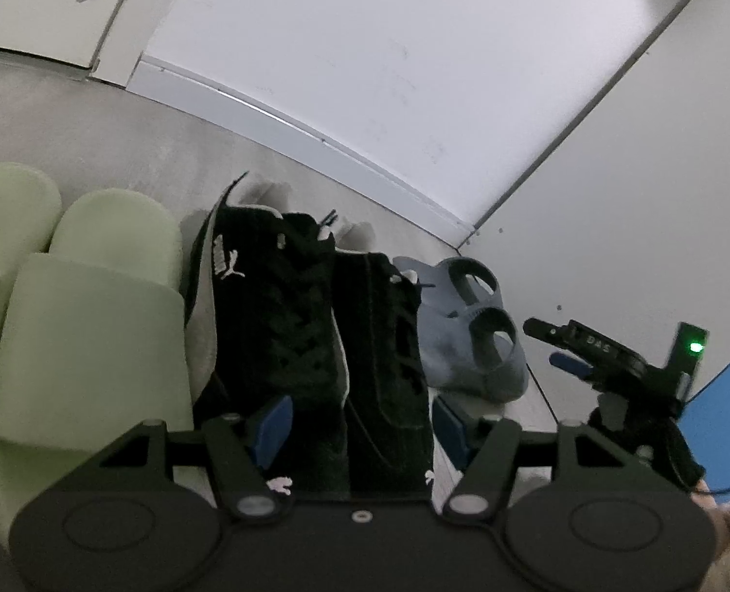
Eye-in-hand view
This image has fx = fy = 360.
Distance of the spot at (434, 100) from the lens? 538 millimeters
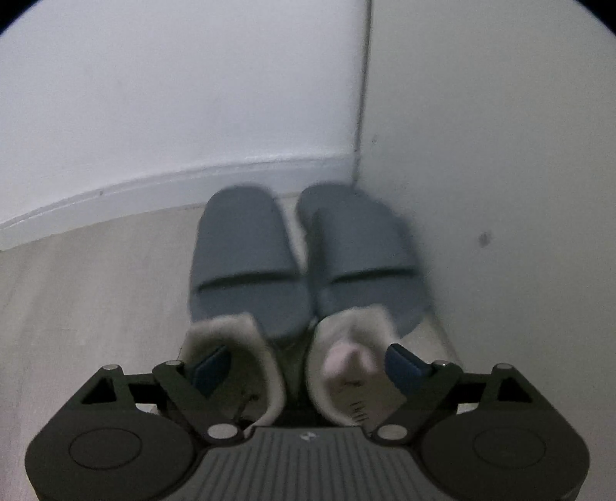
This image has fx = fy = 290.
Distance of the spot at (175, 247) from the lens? 397 millimeters
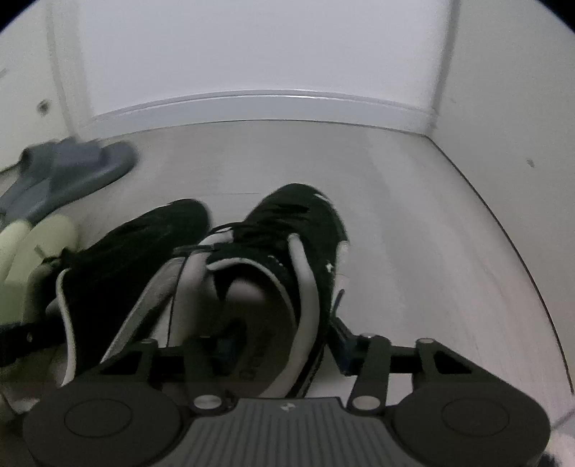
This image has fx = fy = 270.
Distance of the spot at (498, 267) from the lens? 269 millimeters
